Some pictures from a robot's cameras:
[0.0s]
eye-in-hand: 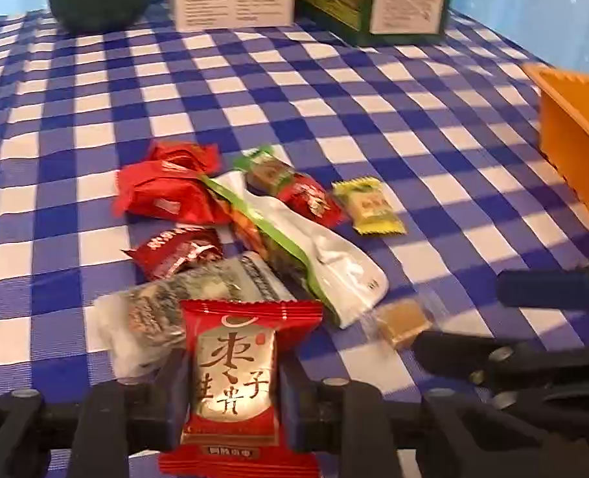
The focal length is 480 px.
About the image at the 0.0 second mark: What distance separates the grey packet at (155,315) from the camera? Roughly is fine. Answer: ~20 cm
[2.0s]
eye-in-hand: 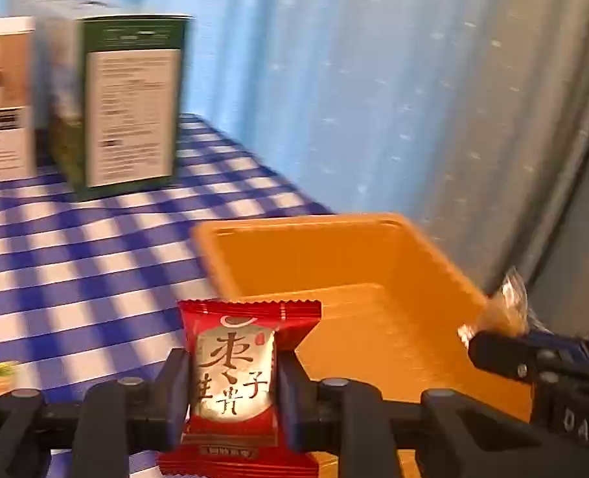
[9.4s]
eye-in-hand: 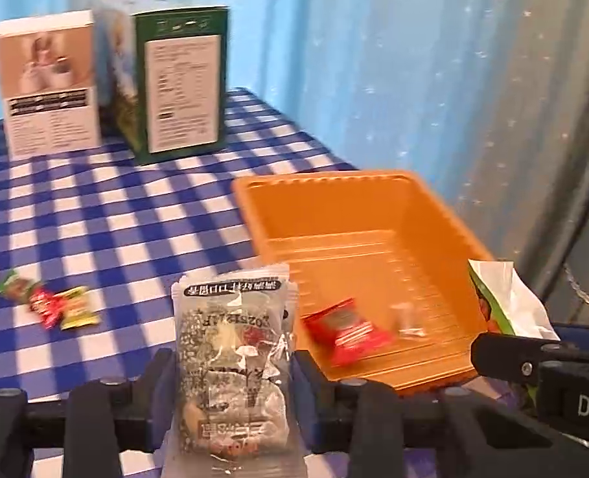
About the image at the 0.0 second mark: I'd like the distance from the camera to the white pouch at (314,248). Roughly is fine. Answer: ~24 cm
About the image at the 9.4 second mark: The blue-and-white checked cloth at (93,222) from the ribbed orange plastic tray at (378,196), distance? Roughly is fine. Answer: ~32 cm
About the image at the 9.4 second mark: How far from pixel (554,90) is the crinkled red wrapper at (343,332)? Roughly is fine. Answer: ~105 cm
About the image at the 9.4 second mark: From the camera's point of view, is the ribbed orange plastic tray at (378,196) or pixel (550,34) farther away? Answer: pixel (550,34)
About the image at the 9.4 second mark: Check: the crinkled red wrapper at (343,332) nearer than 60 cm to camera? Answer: yep
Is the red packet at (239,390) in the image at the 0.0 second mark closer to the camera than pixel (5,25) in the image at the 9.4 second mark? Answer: yep
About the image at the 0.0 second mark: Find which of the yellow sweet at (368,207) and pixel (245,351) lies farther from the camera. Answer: the yellow sweet at (368,207)
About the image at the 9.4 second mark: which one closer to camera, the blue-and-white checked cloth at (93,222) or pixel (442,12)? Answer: the blue-and-white checked cloth at (93,222)
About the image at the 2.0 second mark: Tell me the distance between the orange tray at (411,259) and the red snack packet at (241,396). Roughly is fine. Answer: ~34 cm
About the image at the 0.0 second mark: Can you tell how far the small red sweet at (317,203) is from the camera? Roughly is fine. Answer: ~27 cm
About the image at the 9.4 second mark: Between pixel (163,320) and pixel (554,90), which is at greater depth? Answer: pixel (554,90)
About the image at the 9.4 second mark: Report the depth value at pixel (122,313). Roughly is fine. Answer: ~40 cm
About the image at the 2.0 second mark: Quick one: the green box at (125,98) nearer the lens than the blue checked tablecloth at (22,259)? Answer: nope
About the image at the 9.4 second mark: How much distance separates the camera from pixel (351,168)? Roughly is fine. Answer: ~66 cm
